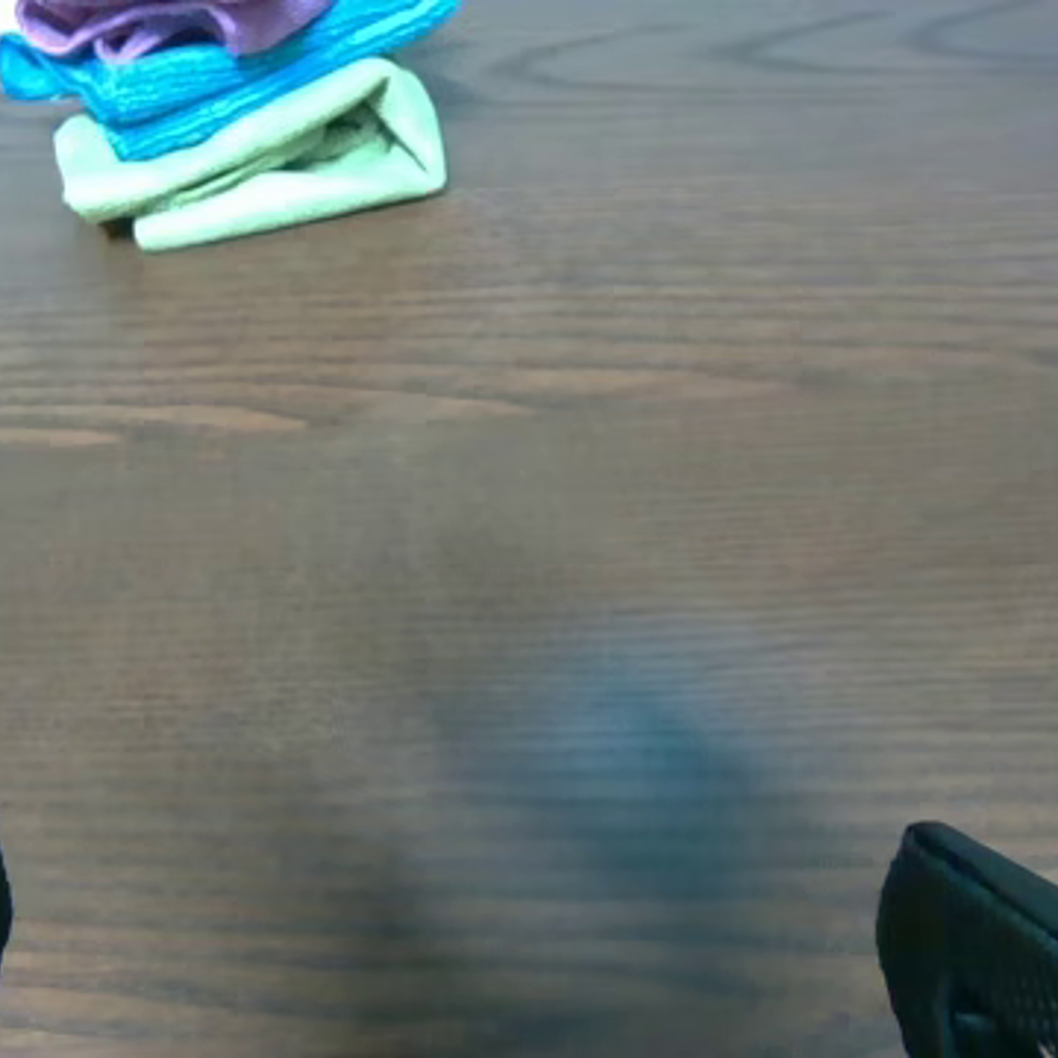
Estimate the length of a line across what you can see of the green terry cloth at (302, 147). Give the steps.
True size ≈ 14.9 cm
Edges: (66, 194), (436, 122)
Size in pixels = sqrt((436 - 66)^2 + (194 - 122)^2) = 377 px
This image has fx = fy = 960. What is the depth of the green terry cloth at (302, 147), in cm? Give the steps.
Distance = focal length * true size / size in pixels = 960 * 14.9 / 377 = 37.9 cm
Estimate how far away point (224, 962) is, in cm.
20.8
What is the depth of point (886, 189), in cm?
38.5
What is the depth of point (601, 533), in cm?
27.9
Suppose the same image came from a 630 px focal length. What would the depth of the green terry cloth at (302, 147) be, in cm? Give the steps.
Distance = focal length * true size / size in pixels = 630 * 14.9 / 377 = 24.9 cm
